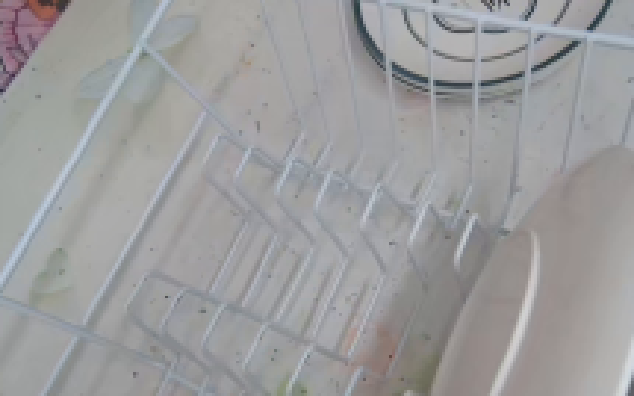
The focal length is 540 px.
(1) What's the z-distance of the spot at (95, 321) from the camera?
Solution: 402 millimetres
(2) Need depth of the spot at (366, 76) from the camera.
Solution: 406 millimetres
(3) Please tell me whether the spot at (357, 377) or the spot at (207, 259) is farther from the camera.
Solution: the spot at (207, 259)
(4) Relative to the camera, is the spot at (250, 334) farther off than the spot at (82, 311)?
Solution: no
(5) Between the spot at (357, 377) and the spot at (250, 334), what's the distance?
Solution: 79 millimetres
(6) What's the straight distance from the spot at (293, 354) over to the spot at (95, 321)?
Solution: 154 millimetres
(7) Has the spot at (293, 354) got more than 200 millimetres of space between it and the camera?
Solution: yes
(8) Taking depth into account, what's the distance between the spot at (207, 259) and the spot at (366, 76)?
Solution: 167 millimetres
